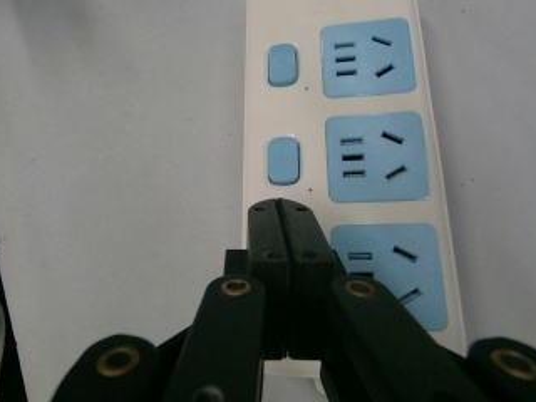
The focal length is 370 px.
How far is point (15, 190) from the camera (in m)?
0.194
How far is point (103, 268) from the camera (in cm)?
17.2
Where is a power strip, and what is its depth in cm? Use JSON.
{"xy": [342, 148], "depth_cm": 13.4}
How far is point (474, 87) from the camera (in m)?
0.161
